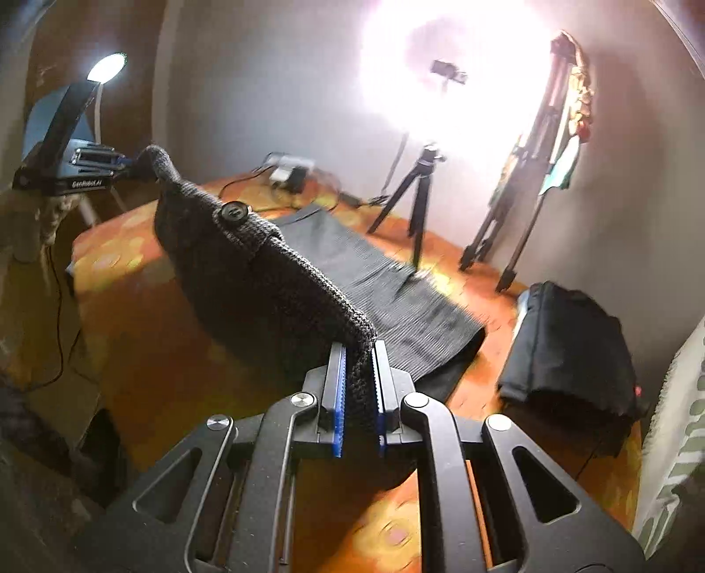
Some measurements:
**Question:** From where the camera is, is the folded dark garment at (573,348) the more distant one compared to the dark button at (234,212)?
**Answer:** Yes.

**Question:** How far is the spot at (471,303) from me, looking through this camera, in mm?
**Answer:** 413 millimeters.

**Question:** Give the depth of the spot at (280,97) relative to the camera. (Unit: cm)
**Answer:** 65.2 centimeters.

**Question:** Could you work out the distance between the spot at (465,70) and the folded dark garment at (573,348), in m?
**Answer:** 0.492 meters.

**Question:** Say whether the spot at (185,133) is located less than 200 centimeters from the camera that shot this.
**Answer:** Yes.

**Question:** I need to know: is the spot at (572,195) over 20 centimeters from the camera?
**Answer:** Yes.

